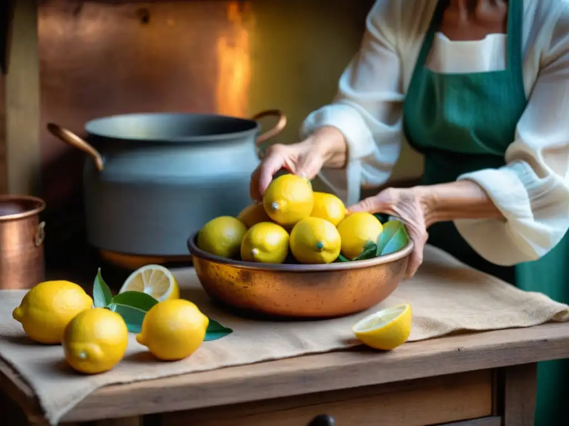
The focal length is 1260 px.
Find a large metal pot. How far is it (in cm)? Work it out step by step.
Location: (164, 178)
Edges: (85, 207), (285, 125)
Span in pixels = √((285 − 85)² + (207 − 125)²) = 216 px
True span ≈ 32.6 cm
Depth = focal length × true span ÷ span in pixels = 1260 × 32.6 ÷ 216 = 190.2 cm
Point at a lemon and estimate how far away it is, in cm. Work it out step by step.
Location: (50, 309)
Edges: (23, 326), (83, 289)
Span in pixels = √((83 − 23)² + (326 − 289)²) = 70 px
True span ≈ 8.7 cm
Depth = focal length × true span ÷ span in pixels = 1260 × 8.7 ÷ 70 = 156.6 cm
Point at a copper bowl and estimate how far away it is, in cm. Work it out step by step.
Location: (300, 284)
Edges: (199, 280), (398, 284)
Span in pixels = √((398 − 199)² + (284 − 280)²) = 199 px
True span ≈ 25.2 cm
Depth = focal length × true span ÷ span in pixels = 1260 × 25.2 ÷ 199 = 159.6 cm
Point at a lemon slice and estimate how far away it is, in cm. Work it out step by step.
Location: (385, 328)
Edges: (358, 338), (412, 317)
Span in pixels = √((412 − 358)² + (338 − 317)²) = 58 px
True span ≈ 7.1 cm
Depth = focal length × true span ÷ span in pixels = 1260 × 7.1 ÷ 58 = 154.2 cm
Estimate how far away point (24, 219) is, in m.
1.838
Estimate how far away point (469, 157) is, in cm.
199.6
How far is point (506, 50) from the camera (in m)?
1.873
